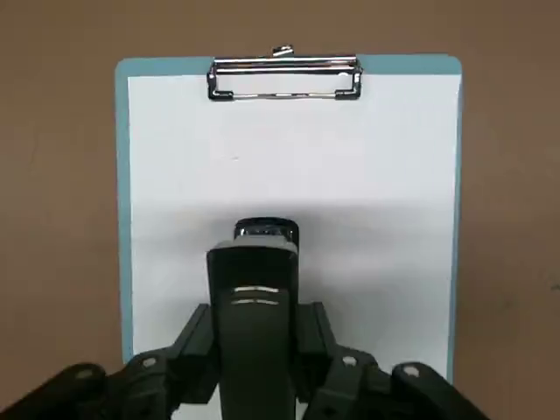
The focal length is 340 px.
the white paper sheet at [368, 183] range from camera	216 mm
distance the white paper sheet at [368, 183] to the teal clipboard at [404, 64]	77 mm
